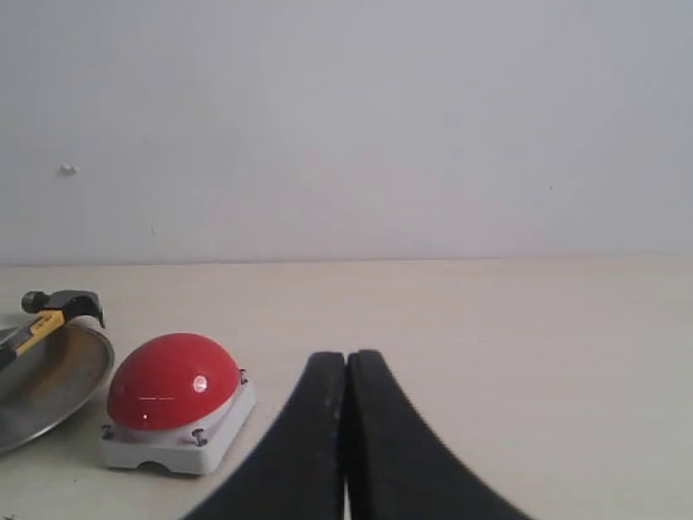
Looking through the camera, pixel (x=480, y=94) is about 65.1 cm away.
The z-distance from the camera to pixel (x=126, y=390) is 42.1 cm.
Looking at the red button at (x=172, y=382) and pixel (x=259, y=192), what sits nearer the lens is the red button at (x=172, y=382).
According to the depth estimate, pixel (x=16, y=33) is 65.5 cm from the camera.
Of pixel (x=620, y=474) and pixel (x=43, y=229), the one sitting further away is pixel (x=43, y=229).
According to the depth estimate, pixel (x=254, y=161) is 70.3 cm from the camera.
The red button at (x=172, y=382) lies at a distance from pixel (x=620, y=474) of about 29.7 cm.
